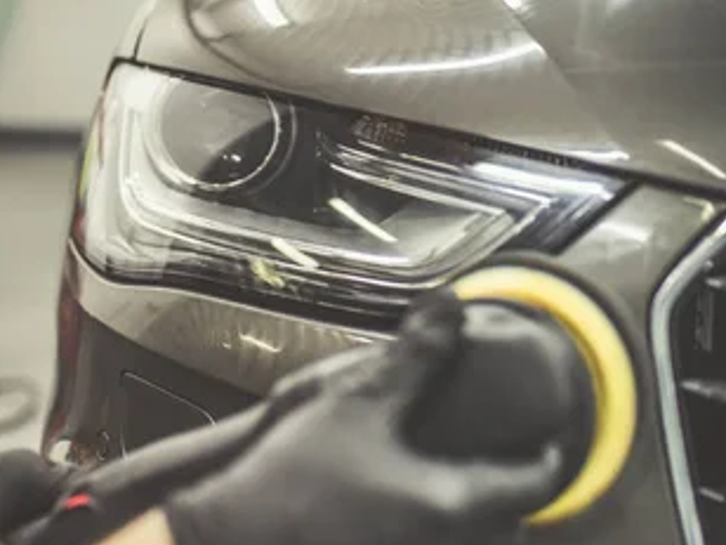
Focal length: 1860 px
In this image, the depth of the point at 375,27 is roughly 4.6 feet.
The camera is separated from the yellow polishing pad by 3.7 feet.
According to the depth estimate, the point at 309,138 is 4.5 feet from the camera.
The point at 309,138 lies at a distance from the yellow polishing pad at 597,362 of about 1.1 feet.
